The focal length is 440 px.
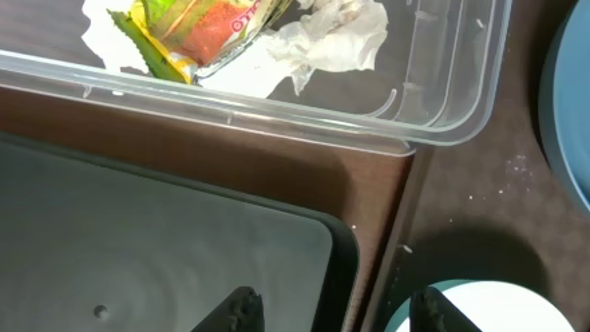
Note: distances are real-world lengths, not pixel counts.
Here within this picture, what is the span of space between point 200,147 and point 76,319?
12.4cm

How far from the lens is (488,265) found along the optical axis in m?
0.27

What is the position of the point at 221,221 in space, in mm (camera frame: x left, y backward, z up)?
(44, -271, -34)

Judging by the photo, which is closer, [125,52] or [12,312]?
[125,52]

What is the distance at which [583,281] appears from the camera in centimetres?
27.4

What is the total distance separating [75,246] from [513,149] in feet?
0.91

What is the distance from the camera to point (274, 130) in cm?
27.1

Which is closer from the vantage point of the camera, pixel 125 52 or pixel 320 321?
pixel 125 52

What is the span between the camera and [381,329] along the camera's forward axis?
10.74 inches

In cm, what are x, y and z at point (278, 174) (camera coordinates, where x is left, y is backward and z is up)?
(0.9, -27.2, -0.5)

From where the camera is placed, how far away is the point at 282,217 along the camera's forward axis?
272 mm

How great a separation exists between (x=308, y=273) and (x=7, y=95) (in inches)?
8.19

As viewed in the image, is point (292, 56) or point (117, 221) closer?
point (292, 56)

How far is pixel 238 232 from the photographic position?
27.1 centimetres

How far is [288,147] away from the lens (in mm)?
272

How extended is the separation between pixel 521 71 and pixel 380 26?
10.7cm

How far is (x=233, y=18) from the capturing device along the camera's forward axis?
22.8 centimetres

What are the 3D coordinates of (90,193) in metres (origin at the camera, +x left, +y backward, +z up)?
(0.121, -0.269, -0.016)

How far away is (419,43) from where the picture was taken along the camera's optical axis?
269mm

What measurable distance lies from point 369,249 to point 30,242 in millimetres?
203

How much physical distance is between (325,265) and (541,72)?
0.622ft
